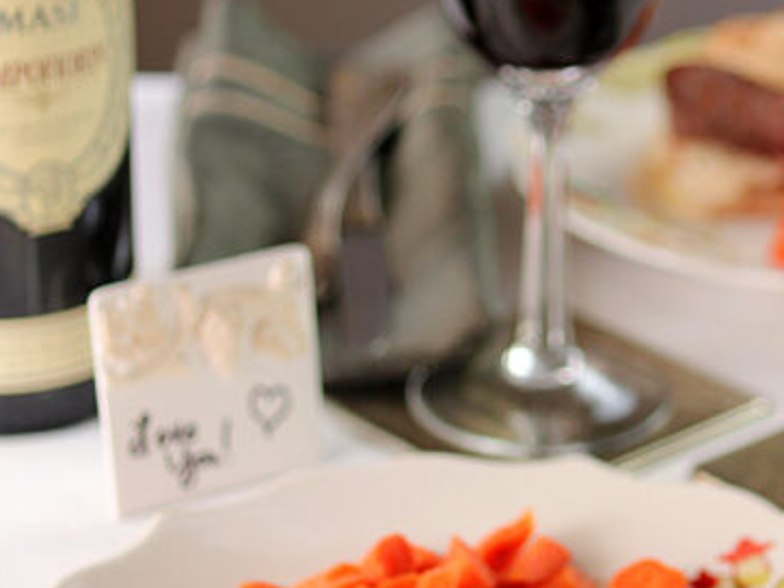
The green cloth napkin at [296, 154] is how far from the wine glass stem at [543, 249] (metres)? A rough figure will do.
0.12 m or so.
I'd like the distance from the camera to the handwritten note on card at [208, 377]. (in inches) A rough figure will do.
Estimated at 26 in.
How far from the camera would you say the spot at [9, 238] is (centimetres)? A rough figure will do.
I'd estimate 67 cm.
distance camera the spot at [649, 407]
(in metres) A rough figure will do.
It's about 0.73 m away.
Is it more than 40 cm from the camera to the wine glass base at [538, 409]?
yep
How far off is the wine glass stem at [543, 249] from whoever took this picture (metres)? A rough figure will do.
Around 0.73 m.
